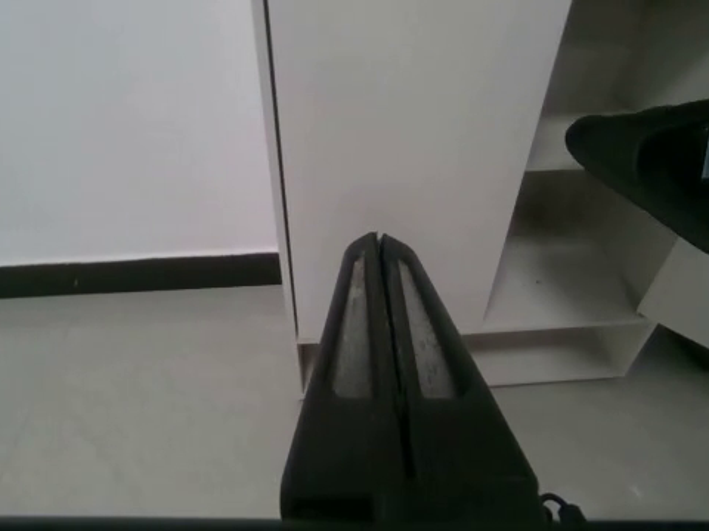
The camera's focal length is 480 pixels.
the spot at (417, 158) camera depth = 0.408 m
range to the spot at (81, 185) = 0.628 m
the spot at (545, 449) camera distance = 0.601 m
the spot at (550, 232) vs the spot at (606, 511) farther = the spot at (550, 232)
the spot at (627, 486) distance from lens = 0.571 m
